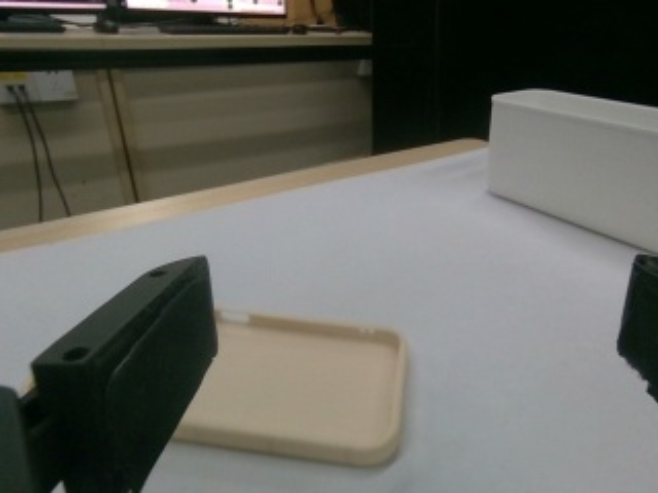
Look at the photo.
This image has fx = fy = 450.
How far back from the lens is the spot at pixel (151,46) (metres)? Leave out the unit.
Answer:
0.996
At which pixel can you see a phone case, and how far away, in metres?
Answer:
(295,383), 0.224 metres
